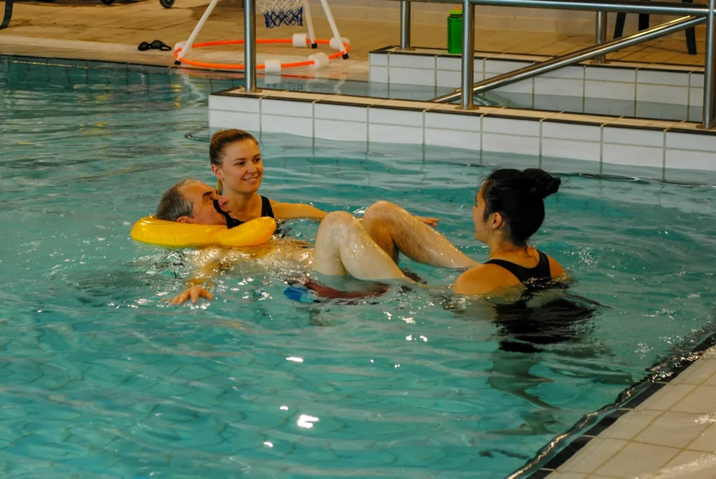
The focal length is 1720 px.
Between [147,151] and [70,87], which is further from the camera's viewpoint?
[70,87]

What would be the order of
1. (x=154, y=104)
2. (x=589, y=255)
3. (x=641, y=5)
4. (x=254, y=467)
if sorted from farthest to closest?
1. (x=154, y=104)
2. (x=641, y=5)
3. (x=589, y=255)
4. (x=254, y=467)

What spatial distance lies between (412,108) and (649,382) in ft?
22.3

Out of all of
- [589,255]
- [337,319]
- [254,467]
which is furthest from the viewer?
[589,255]

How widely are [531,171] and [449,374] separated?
849 mm

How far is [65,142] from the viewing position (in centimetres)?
1279

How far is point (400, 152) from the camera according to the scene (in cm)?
1221

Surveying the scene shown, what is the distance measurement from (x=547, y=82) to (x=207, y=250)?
304 inches

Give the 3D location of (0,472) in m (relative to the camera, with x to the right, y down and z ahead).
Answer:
(-1.08, 0.70, 5.19)

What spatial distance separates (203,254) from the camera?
8.31m

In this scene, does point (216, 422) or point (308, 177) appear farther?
point (308, 177)

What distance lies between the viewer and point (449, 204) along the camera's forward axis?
10.2m

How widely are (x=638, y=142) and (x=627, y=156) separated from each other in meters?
0.15

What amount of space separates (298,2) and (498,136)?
267 inches

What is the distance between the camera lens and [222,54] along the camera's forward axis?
18.6 metres

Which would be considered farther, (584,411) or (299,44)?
(299,44)

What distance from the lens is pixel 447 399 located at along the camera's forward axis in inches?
235

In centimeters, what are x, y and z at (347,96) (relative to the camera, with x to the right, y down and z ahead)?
(-8, -110, 1328)

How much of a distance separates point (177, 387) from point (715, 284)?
2.78m

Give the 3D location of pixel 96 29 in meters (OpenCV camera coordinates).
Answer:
(-3.28, -2.63, 21.50)

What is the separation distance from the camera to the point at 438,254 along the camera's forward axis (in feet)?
25.1

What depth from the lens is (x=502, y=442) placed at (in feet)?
17.8

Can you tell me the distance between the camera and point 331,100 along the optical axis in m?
13.1
